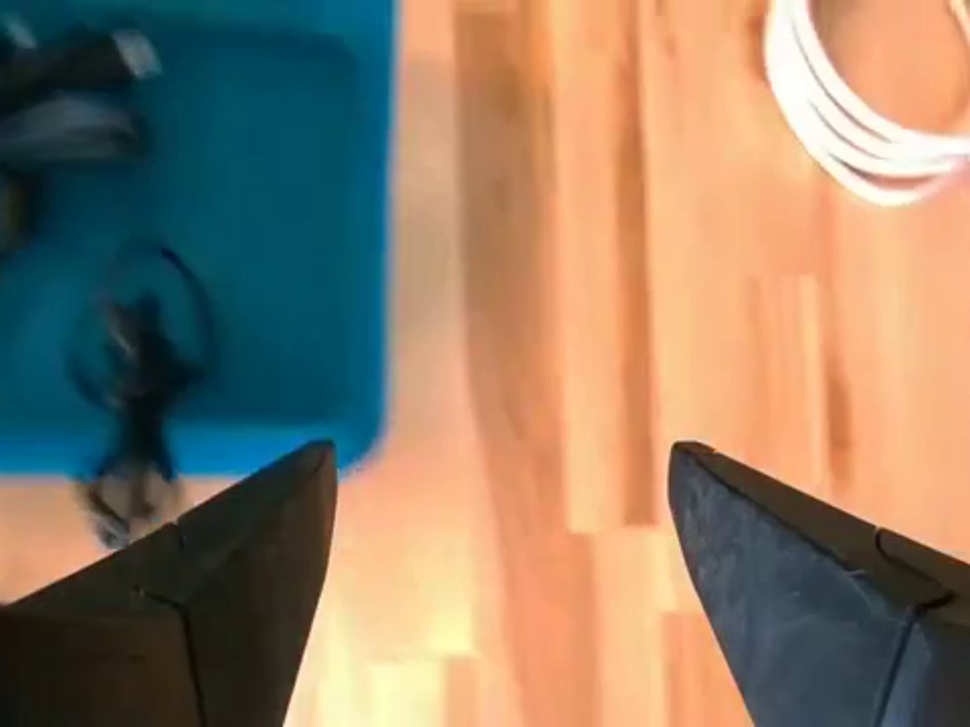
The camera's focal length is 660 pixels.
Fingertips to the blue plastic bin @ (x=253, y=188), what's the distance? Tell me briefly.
Distance from the claw tips to the blue plastic bin @ (x=253, y=188) is estimated at 8.2 in.

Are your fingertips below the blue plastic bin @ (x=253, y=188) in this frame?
Yes.

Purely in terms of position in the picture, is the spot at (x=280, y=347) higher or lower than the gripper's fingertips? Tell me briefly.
The spot at (x=280, y=347) is higher in the picture.

